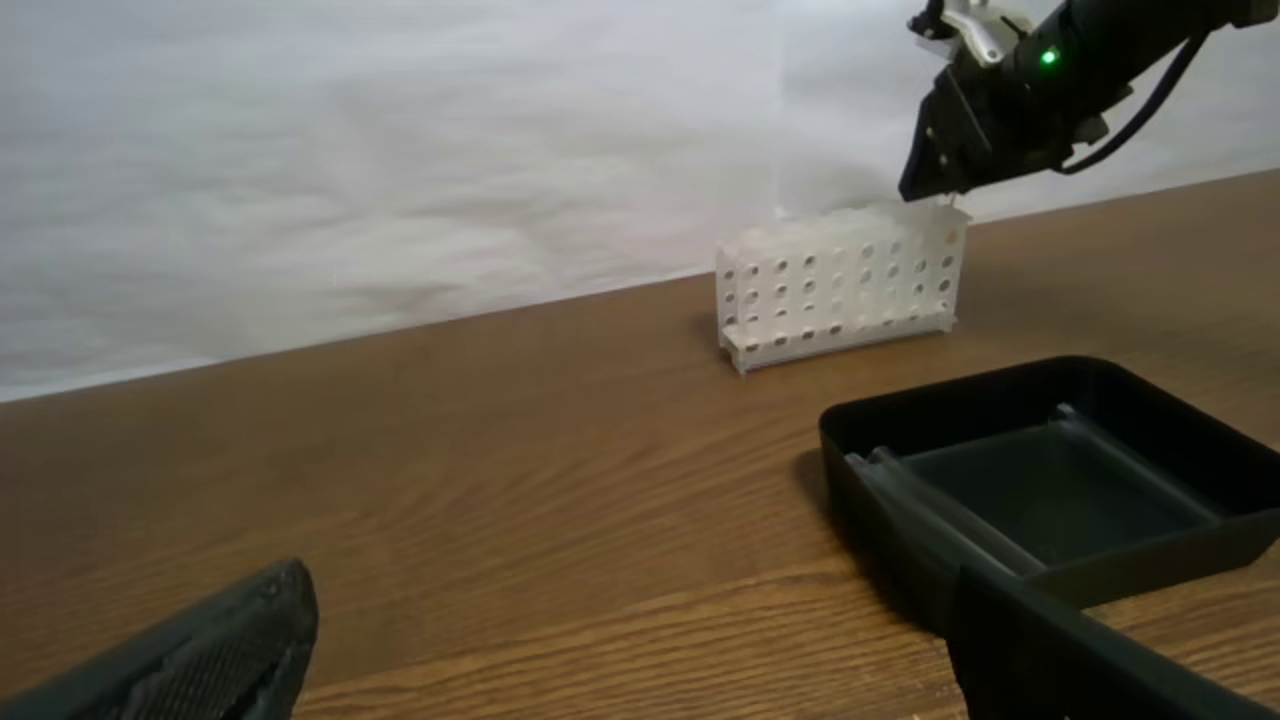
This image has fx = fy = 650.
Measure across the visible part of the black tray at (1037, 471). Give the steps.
Physical span: about 18.9 cm
Opposite edges: (852, 529), (1257, 442)
Span in the image = sqrt((1257 - 852)^2 + (529 - 442)^2) = 414 px
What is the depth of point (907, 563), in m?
0.286
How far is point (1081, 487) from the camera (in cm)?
34.4
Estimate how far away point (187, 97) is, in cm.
50.0
